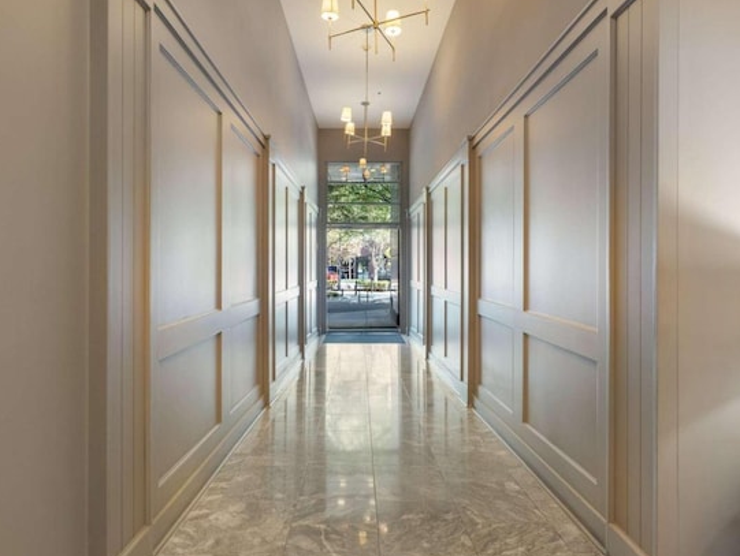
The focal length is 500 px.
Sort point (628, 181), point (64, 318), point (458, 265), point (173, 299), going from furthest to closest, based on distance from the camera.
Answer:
1. point (458, 265)
2. point (173, 299)
3. point (628, 181)
4. point (64, 318)

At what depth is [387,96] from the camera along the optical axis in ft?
28.8

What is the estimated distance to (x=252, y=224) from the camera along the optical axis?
14.4ft

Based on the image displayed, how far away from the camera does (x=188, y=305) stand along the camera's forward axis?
2732 millimetres

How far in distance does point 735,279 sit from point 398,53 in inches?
244

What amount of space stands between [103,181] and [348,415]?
10.6ft

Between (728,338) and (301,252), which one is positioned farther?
(301,252)

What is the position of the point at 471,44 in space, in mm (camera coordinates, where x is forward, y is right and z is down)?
(4927, 1002, -2319)

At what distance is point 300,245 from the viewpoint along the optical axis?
7.56 meters

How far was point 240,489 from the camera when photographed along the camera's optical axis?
293cm

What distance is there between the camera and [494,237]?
423cm

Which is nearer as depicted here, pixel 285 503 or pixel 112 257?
pixel 112 257

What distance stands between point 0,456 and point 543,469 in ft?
9.12

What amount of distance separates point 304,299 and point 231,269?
434cm

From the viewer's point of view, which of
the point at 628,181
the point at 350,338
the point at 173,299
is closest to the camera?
the point at 628,181

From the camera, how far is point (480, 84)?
458 centimetres

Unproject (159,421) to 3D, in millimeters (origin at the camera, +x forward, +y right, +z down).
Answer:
(2327, -984, 670)

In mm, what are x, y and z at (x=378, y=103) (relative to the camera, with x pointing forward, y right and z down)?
(9138, 148, -3223)

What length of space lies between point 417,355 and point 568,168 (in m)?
5.42

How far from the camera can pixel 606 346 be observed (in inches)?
88.0

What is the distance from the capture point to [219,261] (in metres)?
3.29

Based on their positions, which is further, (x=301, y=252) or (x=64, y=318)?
(x=301, y=252)

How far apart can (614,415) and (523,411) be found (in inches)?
52.3
